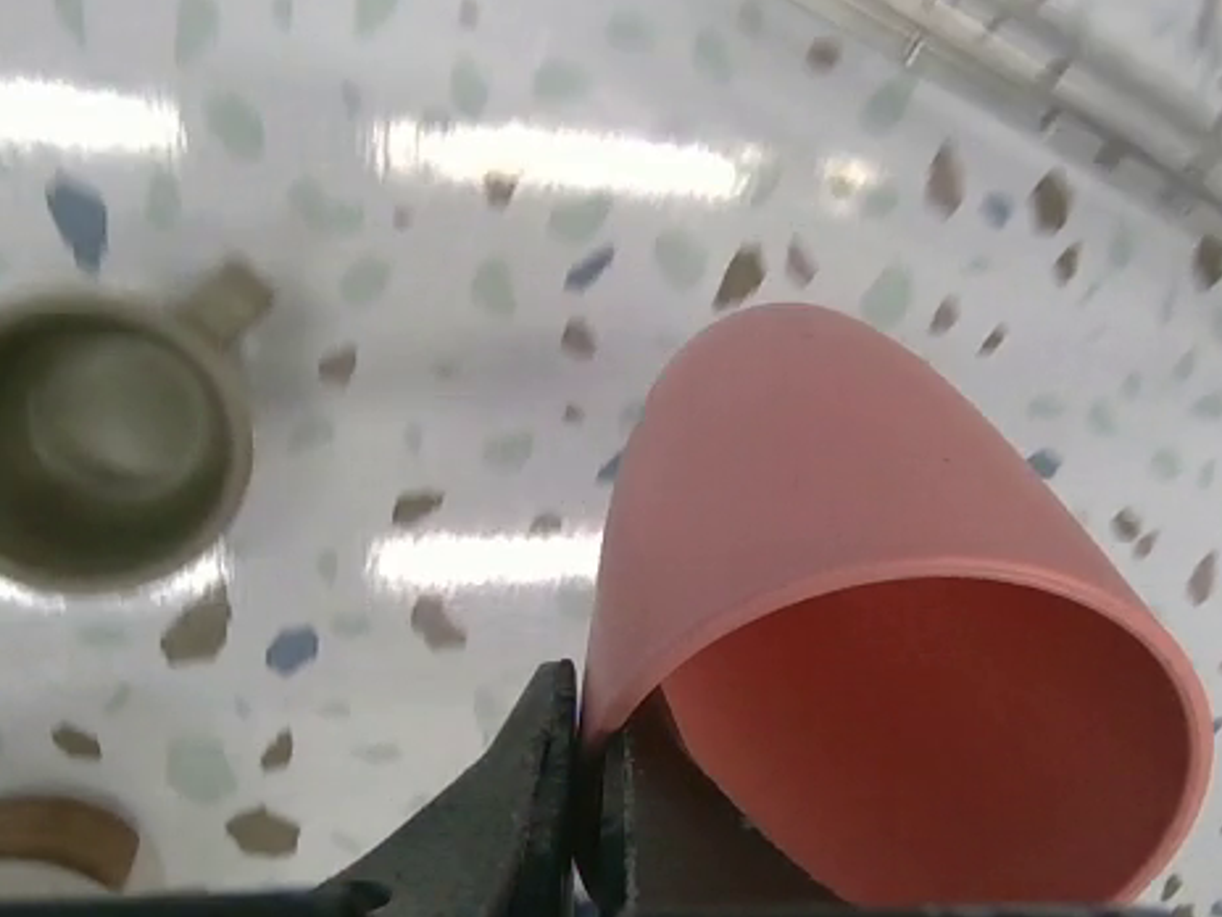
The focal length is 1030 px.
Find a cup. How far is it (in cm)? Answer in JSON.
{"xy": [80, 422], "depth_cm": 25.5}
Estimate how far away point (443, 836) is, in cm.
8.5
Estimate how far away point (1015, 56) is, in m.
0.317
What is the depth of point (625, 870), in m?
0.077
